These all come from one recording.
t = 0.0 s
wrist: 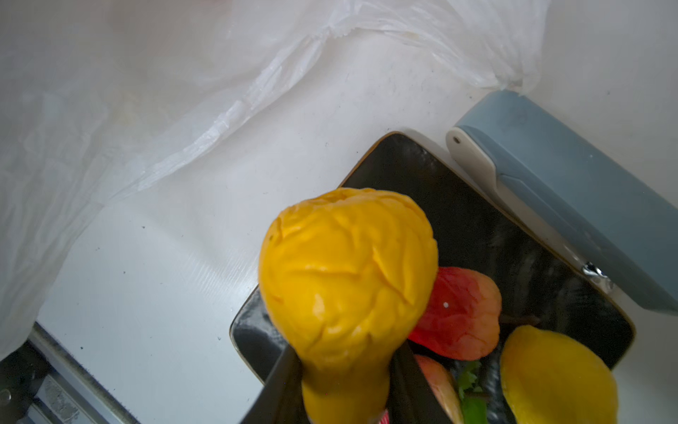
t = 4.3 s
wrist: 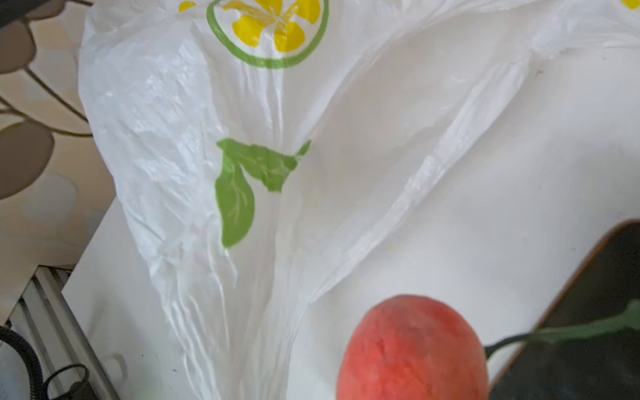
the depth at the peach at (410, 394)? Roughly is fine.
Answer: Approx. 0.07 meters
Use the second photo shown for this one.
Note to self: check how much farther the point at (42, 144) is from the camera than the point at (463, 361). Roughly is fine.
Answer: Approx. 0.50 meters
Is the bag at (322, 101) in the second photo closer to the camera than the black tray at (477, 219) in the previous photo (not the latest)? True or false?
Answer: False
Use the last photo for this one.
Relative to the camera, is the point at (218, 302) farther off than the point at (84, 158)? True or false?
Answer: False
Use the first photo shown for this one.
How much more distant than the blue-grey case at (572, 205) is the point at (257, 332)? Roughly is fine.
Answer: Approx. 0.06 meters
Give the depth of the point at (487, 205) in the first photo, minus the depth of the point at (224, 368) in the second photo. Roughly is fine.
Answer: -0.03 meters
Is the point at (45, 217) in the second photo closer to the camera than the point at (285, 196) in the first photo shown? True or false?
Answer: False
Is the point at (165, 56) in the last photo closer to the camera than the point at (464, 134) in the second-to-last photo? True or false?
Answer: False
